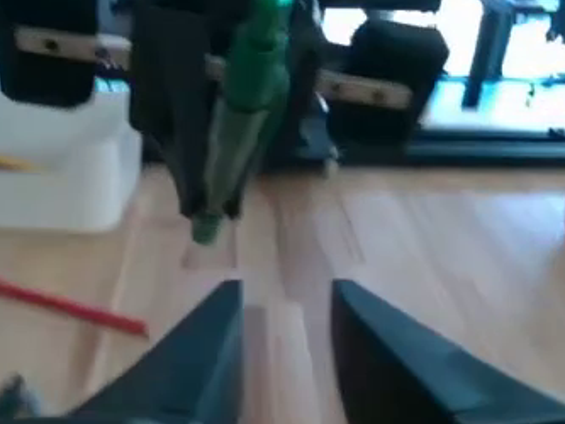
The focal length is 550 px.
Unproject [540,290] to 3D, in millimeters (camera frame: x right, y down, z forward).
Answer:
(187, 58, 415)

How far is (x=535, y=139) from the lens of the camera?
2.115 feet

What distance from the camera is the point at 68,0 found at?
0.677 feet

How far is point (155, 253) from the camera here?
1.391 feet

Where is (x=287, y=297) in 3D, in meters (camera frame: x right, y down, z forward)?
(0.003, 0.060, 0.388)

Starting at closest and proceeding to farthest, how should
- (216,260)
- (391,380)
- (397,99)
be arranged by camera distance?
(391,380) → (397,99) → (216,260)

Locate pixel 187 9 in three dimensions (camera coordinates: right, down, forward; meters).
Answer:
(-0.040, -0.084, 0.224)

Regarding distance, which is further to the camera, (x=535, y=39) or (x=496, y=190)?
(x=535, y=39)

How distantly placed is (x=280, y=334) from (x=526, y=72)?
366.9 centimetres

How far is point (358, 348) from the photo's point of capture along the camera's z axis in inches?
3.41

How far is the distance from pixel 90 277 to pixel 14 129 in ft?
0.73

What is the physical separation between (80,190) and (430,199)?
1.034 ft

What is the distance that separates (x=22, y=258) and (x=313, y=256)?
22.3 centimetres

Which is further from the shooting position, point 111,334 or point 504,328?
point 504,328

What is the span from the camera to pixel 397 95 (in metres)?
0.26

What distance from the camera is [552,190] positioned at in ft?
1.84

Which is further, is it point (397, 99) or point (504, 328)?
point (504, 328)

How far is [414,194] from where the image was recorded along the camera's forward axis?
1.763 ft

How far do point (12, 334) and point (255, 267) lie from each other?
0.573 feet

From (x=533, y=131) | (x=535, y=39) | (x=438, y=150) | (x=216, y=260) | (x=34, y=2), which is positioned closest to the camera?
(x=34, y=2)

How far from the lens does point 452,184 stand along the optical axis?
22.05 inches

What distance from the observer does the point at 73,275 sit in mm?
391

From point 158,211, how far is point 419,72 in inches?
11.41
